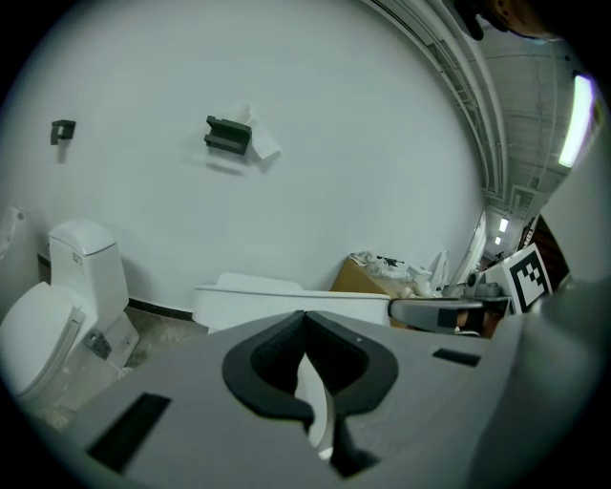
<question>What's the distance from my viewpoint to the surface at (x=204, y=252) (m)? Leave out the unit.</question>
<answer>0.623</answer>
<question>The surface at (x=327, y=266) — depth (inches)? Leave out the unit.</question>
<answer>35.5</answer>
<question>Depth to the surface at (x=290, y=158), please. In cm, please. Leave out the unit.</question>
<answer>60.1</answer>
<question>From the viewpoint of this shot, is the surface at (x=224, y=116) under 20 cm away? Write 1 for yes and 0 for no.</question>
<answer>0</answer>
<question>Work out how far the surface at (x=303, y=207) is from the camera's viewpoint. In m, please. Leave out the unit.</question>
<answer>0.708</answer>
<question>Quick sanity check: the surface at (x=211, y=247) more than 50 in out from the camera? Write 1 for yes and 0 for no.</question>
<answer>0</answer>
